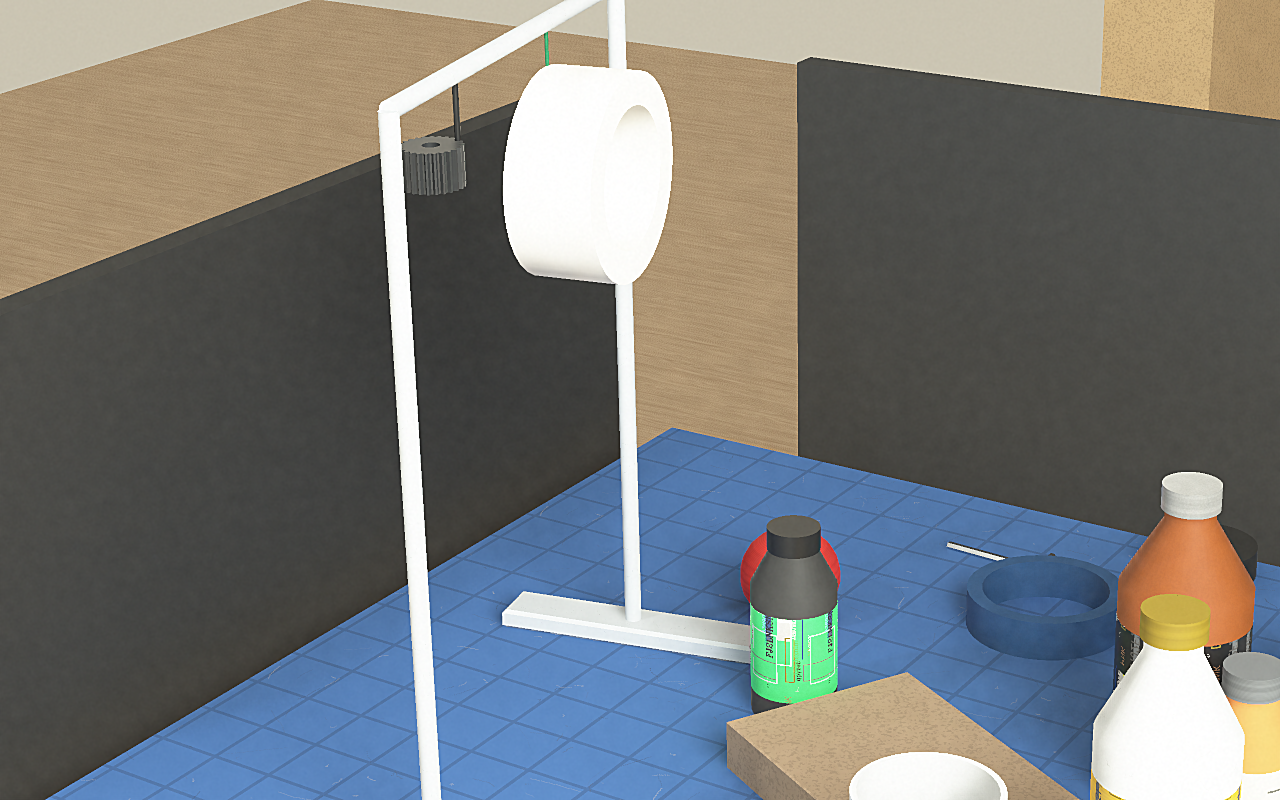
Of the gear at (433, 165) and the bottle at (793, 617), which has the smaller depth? the gear
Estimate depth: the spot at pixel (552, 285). 1.8 m
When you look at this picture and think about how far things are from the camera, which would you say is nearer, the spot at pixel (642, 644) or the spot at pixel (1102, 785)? the spot at pixel (1102, 785)
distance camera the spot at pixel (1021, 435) 1.9 m
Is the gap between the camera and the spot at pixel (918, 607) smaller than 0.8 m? no
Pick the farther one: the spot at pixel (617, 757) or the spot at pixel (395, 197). the spot at pixel (617, 757)
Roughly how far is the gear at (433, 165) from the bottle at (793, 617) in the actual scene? 0.4 m
